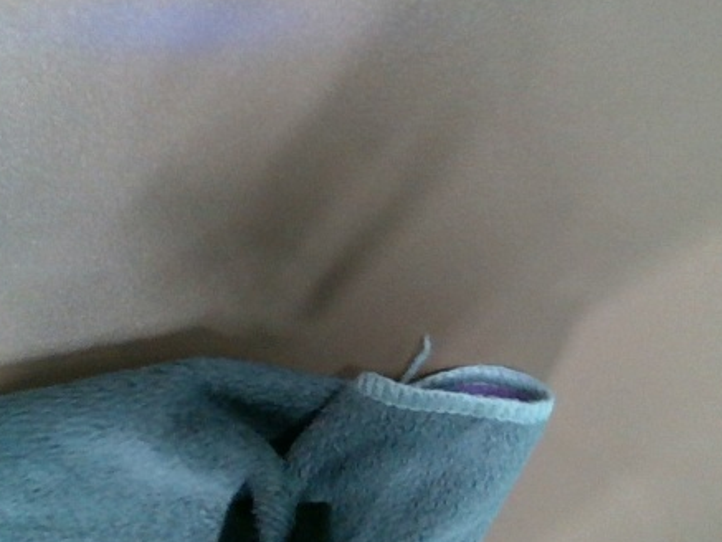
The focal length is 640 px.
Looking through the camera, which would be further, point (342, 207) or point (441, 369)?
point (441, 369)

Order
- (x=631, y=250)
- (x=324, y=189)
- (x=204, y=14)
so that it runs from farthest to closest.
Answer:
(x=631, y=250), (x=324, y=189), (x=204, y=14)

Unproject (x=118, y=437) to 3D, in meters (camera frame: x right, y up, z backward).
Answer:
(-0.056, -0.038, -0.143)

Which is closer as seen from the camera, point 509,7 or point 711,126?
point 509,7

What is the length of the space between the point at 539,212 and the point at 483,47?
0.136ft

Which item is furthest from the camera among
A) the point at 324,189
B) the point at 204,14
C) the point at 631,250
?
the point at 631,250

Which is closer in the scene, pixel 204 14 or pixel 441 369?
pixel 204 14

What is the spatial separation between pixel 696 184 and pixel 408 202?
0.227ft

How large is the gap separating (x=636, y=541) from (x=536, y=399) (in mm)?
105

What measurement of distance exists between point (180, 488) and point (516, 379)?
0.297ft

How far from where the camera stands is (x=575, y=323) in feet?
0.558

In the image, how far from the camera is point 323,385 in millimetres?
157

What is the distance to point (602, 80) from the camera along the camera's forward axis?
13.5cm

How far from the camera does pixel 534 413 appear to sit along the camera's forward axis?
16.5cm

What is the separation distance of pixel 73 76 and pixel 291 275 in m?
0.060

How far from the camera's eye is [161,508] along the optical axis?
15.1 cm

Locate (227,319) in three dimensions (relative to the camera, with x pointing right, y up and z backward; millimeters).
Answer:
(-31, -11, -147)

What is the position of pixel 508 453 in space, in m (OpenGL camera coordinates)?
(0.038, -0.048, -0.166)

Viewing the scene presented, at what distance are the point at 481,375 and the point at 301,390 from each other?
0.158 feet

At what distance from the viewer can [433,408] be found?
0.158 metres

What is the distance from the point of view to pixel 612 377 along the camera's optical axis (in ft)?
0.604

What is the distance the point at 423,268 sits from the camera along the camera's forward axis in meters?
0.151

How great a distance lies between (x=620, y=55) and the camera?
0.438ft
